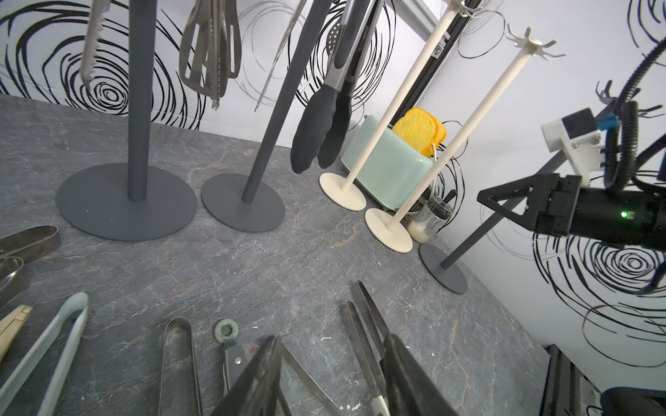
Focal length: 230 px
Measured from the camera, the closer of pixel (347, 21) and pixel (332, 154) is pixel (347, 21).
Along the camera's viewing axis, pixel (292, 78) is 29.9 cm out.
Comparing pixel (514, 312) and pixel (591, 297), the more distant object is pixel (514, 312).
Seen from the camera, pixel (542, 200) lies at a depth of 27.3 cm.
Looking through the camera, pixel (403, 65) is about 71.5 cm away.
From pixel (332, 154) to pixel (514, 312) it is 67.4 cm.
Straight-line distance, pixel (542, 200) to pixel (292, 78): 33.4 cm.
